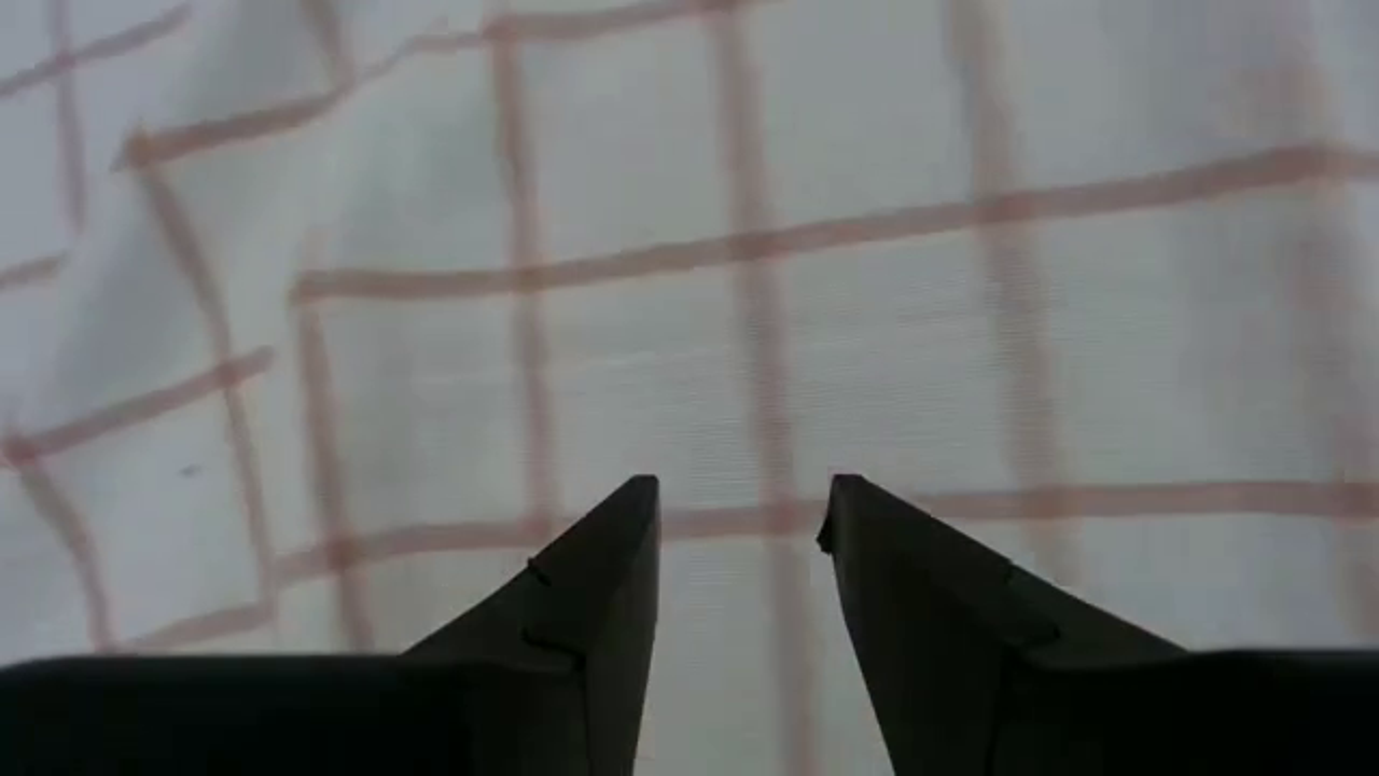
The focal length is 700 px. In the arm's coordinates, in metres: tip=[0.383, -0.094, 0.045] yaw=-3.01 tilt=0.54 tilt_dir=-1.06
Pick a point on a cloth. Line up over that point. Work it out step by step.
Cloth: pixel (462, 257)
Where the gripper would land: (780, 502)
Gap right in the image ≈ -0.083 m
Gap up in the image ≈ 0.062 m
Image right, in the arm's axes = (cos(yaw), sin(yaw)) = (cos(-3.01), sin(-3.01)) = (-0.991, -0.131)
Image up, in the arm's axes = (-sin(yaw), cos(yaw)) = (0.131, -0.991)
Move = gap right × image right + gap up × image up = -0.083 × (-0.991, -0.131) + 0.062 × (0.131, -0.991) = (0.090, -0.051) m
Target = tip + move = (0.383, -0.094) + (0.090, -0.051) = (0.473, -0.145) m
Length of the move = √(0.090² + (-0.051)²) = 0.103 m
Lined up to begin with (within 0.02 m)? 0.103 ≥ 0.02, so no
